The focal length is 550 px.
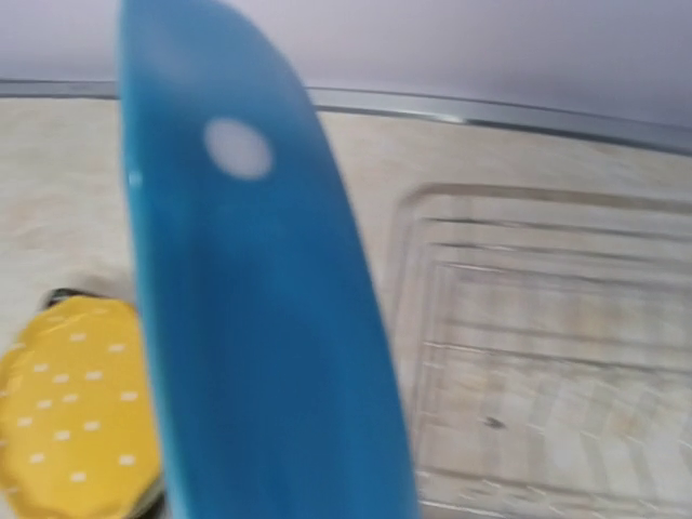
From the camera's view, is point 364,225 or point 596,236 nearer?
point 596,236

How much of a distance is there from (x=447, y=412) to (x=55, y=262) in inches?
16.35

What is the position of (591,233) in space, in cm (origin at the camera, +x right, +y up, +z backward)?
(20.1, 2.2, -41.9)

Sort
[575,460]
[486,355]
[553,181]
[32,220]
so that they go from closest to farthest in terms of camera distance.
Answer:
[575,460] → [486,355] → [553,181] → [32,220]

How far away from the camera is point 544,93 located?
474 millimetres

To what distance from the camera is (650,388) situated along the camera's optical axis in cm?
36.1

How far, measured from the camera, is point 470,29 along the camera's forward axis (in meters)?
0.431

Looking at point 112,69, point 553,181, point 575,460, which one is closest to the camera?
point 575,460

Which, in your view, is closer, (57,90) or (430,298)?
(430,298)

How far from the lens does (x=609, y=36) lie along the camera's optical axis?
391 millimetres

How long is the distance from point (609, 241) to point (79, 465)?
0.457 meters

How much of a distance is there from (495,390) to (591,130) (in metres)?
0.251

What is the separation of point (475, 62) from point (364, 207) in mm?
163

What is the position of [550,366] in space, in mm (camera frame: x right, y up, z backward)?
(154, -78, -386)

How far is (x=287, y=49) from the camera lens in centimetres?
51.8

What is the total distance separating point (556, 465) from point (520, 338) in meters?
0.096

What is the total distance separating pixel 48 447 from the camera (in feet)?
1.348

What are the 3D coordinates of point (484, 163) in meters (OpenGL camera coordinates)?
(0.125, 0.083, -0.466)

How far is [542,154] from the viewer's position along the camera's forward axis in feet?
1.500

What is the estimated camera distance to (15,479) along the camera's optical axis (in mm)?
403

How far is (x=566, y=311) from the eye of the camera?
0.399 metres

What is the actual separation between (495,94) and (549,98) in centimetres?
5.1

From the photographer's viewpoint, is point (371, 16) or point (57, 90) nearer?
point (371, 16)
